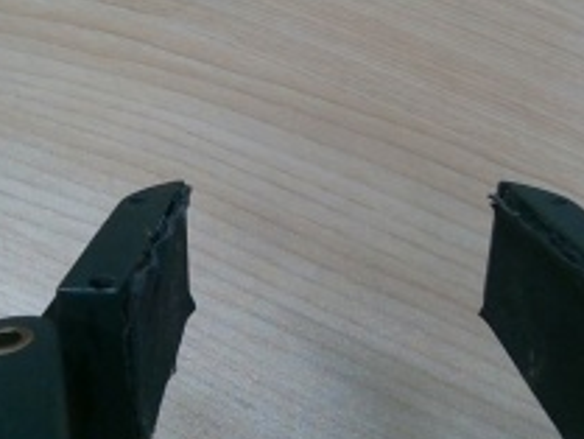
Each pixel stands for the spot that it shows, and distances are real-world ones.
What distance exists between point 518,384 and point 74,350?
4.19 inches

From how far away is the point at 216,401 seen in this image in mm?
135

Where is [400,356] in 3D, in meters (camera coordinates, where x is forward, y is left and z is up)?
(0.143, -0.025, -0.032)

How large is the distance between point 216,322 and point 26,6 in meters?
0.131

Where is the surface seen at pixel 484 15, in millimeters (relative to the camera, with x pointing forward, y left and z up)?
(212, -68, 72)

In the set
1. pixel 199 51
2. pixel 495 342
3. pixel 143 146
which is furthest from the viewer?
pixel 199 51

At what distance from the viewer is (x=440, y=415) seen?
0.137m

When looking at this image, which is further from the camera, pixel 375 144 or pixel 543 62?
pixel 543 62

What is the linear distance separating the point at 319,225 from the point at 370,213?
1.4 centimetres

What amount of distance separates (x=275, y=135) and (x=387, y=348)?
6.9cm

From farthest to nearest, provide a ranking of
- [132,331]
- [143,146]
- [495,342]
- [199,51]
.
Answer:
[199,51] → [143,146] → [495,342] → [132,331]

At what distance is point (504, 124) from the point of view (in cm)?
18.4

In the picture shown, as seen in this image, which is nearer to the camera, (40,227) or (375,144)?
(40,227)

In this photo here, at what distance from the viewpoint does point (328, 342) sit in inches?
5.66

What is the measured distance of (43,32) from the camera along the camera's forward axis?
0.193 metres

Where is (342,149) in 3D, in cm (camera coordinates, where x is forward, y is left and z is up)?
(17.5, -1.5, 2.0)

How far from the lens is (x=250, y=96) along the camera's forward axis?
0.603 ft

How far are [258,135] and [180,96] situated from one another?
0.092 feet

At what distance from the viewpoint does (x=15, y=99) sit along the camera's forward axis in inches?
6.97

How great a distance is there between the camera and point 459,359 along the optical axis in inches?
5.65

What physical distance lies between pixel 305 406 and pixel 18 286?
0.074 m

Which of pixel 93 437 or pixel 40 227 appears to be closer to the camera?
pixel 93 437

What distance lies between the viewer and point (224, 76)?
187 millimetres
